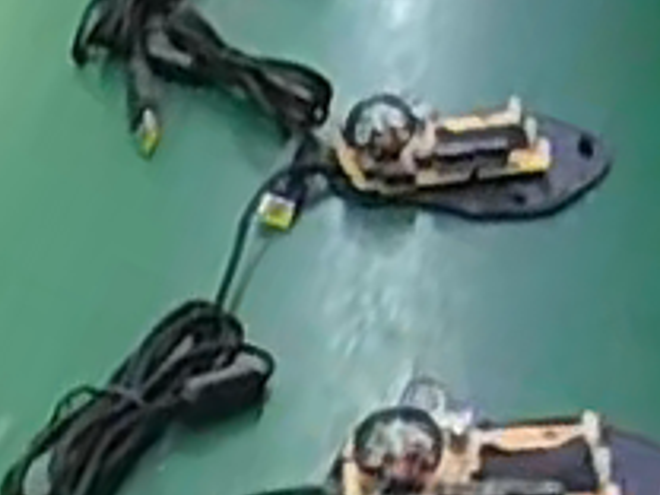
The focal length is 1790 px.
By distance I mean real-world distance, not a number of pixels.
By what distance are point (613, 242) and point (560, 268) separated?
2.7 centimetres

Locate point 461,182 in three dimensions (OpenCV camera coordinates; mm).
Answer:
(50, -24, 673)

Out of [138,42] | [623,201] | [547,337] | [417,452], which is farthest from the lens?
[138,42]

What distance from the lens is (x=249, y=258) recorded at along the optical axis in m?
0.65

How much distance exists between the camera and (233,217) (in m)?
0.68

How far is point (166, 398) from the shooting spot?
1.829 feet

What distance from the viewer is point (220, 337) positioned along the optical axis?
0.58m

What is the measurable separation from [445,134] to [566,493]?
20.3cm

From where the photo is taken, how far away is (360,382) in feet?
1.89

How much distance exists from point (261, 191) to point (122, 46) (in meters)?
0.13

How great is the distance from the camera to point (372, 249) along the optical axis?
652 millimetres

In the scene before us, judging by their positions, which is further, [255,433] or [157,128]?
[157,128]

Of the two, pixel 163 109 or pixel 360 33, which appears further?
pixel 360 33

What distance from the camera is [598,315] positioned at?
0.60 meters

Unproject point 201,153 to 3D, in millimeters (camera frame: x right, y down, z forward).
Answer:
(-50, -37, 708)

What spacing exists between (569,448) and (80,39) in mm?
326

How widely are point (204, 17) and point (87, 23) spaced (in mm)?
53

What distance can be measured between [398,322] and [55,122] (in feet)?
0.64

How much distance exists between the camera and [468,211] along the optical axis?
665 mm

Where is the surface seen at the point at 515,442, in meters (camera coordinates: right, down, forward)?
(0.056, 0.059, 0.545)

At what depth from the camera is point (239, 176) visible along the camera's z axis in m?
0.69

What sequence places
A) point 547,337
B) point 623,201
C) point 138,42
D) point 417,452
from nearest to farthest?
1. point 417,452
2. point 547,337
3. point 623,201
4. point 138,42
